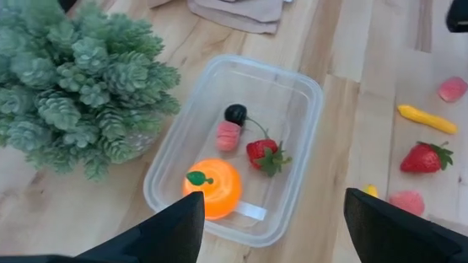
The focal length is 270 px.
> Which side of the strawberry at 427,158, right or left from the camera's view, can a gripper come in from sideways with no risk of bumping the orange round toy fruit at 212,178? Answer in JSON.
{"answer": "right"}
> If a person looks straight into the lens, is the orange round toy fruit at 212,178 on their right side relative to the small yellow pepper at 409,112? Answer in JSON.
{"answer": "yes"}
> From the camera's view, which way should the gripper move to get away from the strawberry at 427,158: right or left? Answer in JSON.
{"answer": "left"}
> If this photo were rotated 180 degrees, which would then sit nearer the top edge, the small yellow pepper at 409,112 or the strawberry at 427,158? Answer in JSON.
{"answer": "the strawberry"}
